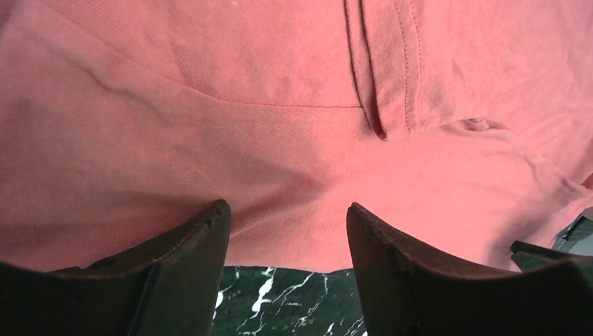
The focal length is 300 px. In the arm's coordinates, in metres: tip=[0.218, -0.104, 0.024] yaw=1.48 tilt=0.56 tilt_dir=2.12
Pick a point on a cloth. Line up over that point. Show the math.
Cloth: pixel (295, 108)
Spot straight below the gripper: (277, 195)
Gap right in the picture ≈ 0.010 m
Gap up in the picture ≈ 0.046 m
Picture right, in the arm's axes = (cos(yaw), sin(yaw)) = (cos(1.48), sin(1.48)) = (0.091, 0.996)
Picture up, in the arm's axes = (-sin(yaw), cos(yaw)) = (-0.996, 0.091)
Move = gap right × picture right + gap up × picture up = 0.010 × (0.091, 0.996) + 0.046 × (-0.996, 0.091) = (-0.045, 0.014) m
New position = tip + move = (0.218, -0.104) + (-0.045, 0.014) = (0.173, -0.090) m
Length of the move = √((-0.045)² + 0.014²) = 0.047 m
Lined up before the move (within 0.02 m)? 0.047 ≥ 0.02, so no
